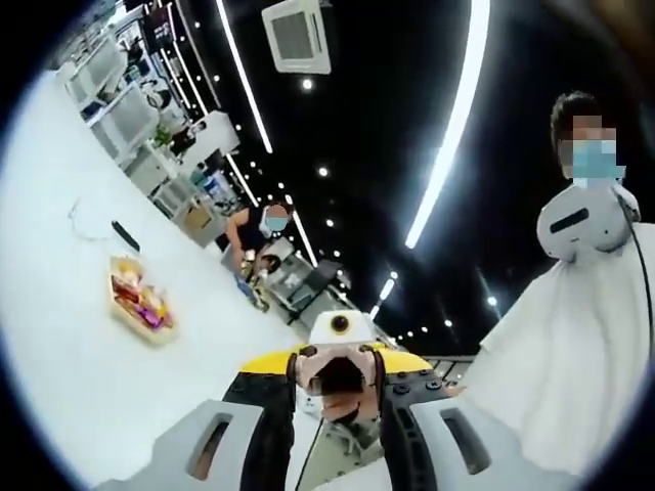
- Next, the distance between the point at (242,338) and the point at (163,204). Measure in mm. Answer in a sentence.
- The direct distance between the point at (242,338) and the point at (163,204) works out to 2582 millimetres.
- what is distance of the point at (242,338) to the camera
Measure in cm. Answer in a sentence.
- Measured from the camera, the point at (242,338) is 71 centimetres away.
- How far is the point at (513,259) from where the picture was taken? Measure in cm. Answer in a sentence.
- From where the picture was taken, the point at (513,259) is about 214 centimetres away.
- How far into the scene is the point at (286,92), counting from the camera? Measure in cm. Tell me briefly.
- The point at (286,92) sits 284 centimetres from the camera.
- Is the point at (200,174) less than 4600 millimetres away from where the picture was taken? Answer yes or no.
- Yes
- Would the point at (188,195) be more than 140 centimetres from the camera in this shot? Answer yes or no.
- Yes
